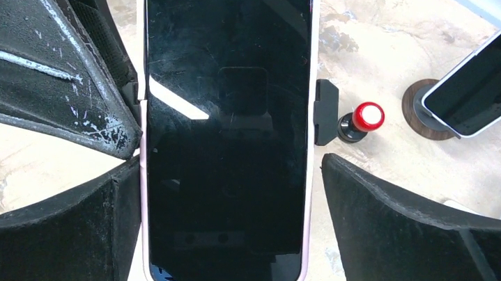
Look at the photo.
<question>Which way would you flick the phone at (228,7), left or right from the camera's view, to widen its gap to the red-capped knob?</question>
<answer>left</answer>
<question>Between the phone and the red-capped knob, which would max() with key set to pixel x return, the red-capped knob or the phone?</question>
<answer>the red-capped knob</answer>
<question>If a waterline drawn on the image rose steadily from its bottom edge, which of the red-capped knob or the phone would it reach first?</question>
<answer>the red-capped knob</answer>
